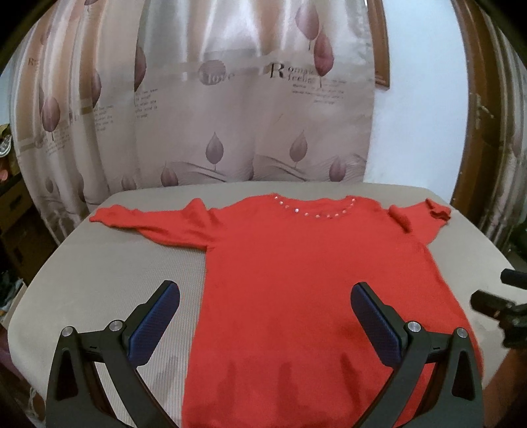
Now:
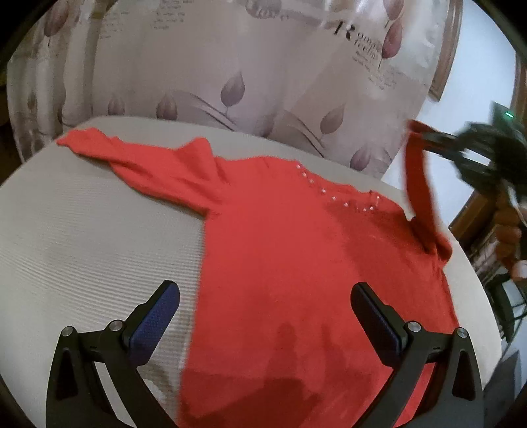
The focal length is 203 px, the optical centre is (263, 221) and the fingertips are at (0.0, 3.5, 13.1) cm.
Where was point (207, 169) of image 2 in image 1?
[202, 218]
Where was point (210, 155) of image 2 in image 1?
[203, 208]
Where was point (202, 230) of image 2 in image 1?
[204, 263]
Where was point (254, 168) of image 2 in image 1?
[238, 208]
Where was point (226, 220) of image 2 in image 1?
[222, 252]
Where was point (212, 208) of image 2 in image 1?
[211, 245]
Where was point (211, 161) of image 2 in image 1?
[204, 212]
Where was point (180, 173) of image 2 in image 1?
[187, 226]
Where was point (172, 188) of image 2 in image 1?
[182, 238]
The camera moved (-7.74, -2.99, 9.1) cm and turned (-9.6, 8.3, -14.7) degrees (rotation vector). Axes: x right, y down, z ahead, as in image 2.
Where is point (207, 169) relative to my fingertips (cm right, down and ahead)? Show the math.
Same point in image 1: (202, 218)
Lens distortion: small
With the camera's turn undone = (202, 218) rotated by (9.6, -8.3, 14.7) degrees = (174, 162)
Disparity in x = 174 − 207 = -33 px
Pixels from centre = 174 − 263 = -89 px
Depth = (focal length × move right − pixels from centre × move ahead) / disparity = (203 × (-7.74) − (-89) × 9.1) / (-33) = (-1571.22 − (-809.9)) / (-33) = -761.32 / (-33) = 23.1 cm
Right of the camera ≈ -6.8 cm
Down from the camera ≈ -6.3 cm
From the fingertips = (right, down, depth) − fingertips = (-6.8, -6.3, 23.1) − (0.0, 3.5, 13.1) = (-6.8, -9.8, 10.0) cm
If I closed now, would that point be between the fingertips? no
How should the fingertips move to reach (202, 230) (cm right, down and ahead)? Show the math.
Same point in image 1: (204, 263)
Lens distortion: small
With the camera's turn undone = (204, 263) rotated by (9.6, -8.3, 14.7) degrees = (167, 209)
Disparity in x = 167 − 202 = -35 px
Pixels from centre = 167 − 263 = -96 px
Depth = (focal length × move right − pixels from centre × move ahead) / disparity = (203 × (-7.74) − (-96) × 9.1) / (-35) = (-1571.22 − (-873.6)) / (-35) = -697.62 / (-35) = 19.9 cm
Right of the camera ≈ -6.3 cm
Down from the camera ≈ 0.9 cm
From the fingertips = (right, down, depth) − fingertips = (-6.3, 0.9, 19.9) − (0.0, 3.5, 13.1) = (-6.3, -2.6, 6.8) cm
If I closed now, would that point be between the fingertips? no
